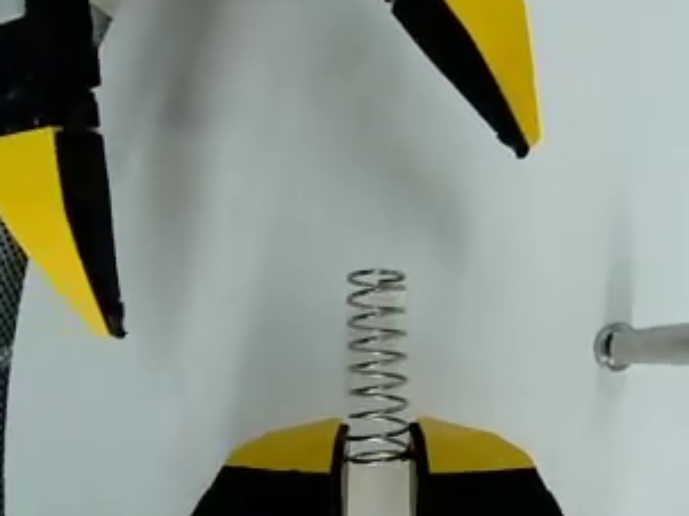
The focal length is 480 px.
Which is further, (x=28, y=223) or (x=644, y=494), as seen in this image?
(x=644, y=494)

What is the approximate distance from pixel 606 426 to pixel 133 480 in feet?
0.534

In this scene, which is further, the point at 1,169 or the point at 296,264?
the point at 296,264

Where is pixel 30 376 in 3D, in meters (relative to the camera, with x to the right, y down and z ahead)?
(-0.124, 0.049, 0.158)

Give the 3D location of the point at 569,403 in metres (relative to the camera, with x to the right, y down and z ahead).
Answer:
(0.073, 0.049, 0.141)

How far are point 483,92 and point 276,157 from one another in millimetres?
86

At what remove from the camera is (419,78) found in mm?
166

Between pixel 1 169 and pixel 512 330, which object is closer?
pixel 1 169

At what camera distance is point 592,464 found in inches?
5.35

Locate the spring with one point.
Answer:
(378, 346)

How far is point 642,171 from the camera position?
153mm

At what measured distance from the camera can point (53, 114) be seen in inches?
3.17

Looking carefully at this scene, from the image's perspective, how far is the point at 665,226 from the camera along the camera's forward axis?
0.149 metres

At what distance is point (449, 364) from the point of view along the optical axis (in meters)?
0.147

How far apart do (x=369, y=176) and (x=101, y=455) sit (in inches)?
5.51

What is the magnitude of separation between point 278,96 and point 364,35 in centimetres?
4.2

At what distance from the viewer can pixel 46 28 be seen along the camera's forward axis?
0.076m

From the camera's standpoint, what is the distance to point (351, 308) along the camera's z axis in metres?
0.152
